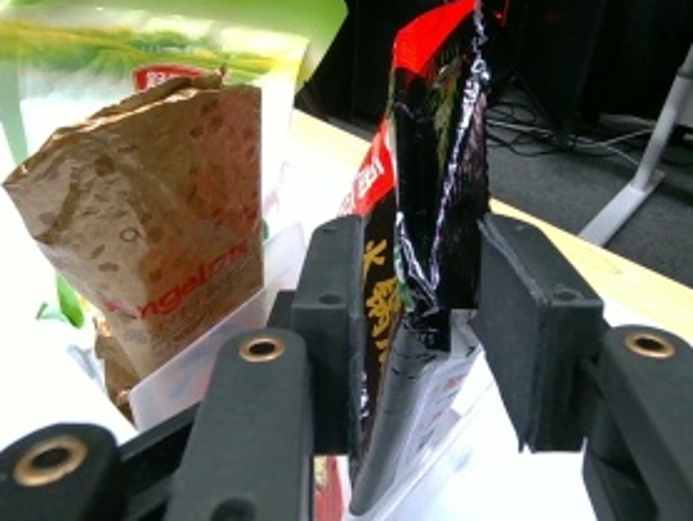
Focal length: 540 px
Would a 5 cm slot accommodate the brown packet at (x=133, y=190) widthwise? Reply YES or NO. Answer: NO.
